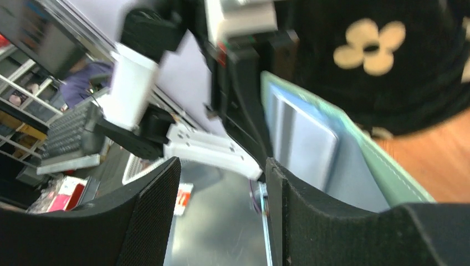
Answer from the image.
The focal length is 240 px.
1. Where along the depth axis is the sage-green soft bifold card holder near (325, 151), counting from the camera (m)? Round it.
about 0.16 metres
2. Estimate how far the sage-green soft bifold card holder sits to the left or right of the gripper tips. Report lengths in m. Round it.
right: 0.07 metres
